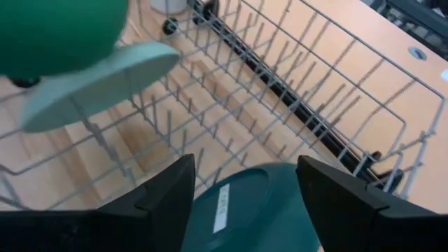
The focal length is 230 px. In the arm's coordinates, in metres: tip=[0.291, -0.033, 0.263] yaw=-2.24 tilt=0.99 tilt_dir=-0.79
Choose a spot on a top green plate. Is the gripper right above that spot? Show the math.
Top green plate: at (61, 89)
Spot straight below the gripper: (214, 220)
Offset right in the image ~ -0.143 m
Offset up in the image ~ 0.089 m
Image right, in the arm's axes = (cos(yaw), sin(yaw)) = (cos(-2.24), sin(-2.24)) = (-0.620, -0.784)
Image up, in the arm's axes = (-sin(yaw), cos(yaw)) = (0.784, -0.620)
Move = offset right * image right + offset up * image up = -0.143 * (-0.620, -0.784) + 0.089 * (0.784, -0.620) = (0.158, 0.057) m
Target = tip + move = (0.291, -0.033) + (0.158, 0.057) = (0.449, 0.024) m
Distance to move = sqrt(0.158**2 + 0.057**2) = 0.168 m
Lined up (within 0.02 m)? 0.168 >= 0.02, so no
